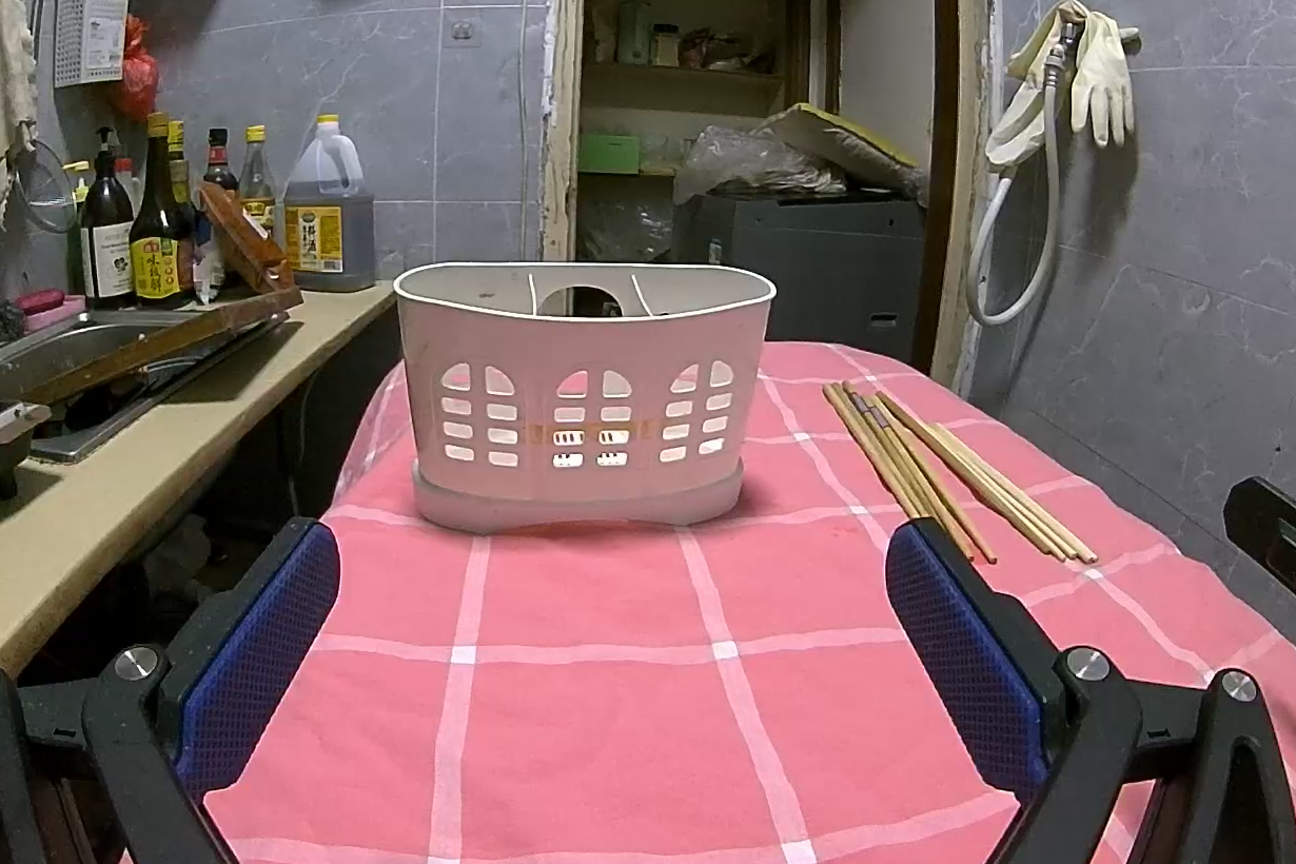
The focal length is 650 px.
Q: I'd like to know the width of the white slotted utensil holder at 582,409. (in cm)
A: 18.0 centimeters
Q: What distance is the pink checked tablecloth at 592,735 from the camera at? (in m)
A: 0.197 meters
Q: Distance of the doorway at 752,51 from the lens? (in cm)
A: 212.2 centimeters
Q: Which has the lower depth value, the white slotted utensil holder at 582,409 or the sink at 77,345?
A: The white slotted utensil holder
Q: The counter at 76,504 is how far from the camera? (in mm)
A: 285 millimeters
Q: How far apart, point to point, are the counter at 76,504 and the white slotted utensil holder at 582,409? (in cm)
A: 31.8 centimeters
